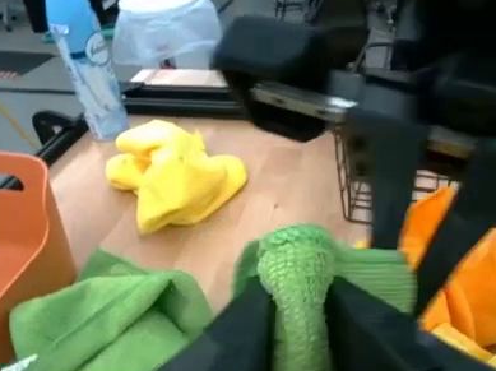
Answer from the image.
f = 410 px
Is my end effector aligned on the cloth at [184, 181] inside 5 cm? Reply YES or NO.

NO

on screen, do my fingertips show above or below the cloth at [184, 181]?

below

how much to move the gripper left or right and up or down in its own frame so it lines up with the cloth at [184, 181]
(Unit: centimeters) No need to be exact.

left: 9 cm; down: 4 cm

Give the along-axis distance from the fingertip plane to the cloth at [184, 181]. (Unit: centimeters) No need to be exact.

33 cm

